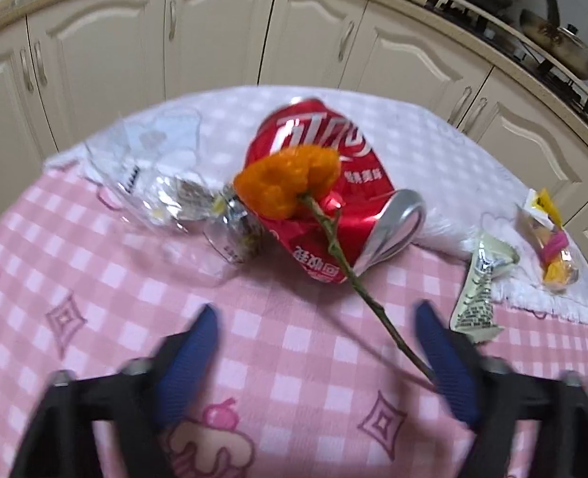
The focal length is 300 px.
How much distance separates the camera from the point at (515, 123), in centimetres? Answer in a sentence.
The camera is 52.4cm from the point at (515, 123).
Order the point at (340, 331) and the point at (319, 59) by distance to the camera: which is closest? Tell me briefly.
Looks like the point at (340, 331).
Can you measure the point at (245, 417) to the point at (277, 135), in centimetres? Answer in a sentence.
They're about 12.8cm apart.
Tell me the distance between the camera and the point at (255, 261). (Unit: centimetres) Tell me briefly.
About 14.9cm from the camera.
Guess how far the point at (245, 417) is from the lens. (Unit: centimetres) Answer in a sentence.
The camera is 10.6cm from the point at (245, 417).
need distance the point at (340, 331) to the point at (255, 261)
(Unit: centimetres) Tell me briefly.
Straight line: 5.4cm.
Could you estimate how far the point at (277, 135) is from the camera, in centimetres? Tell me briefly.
Approximately 13.6cm.
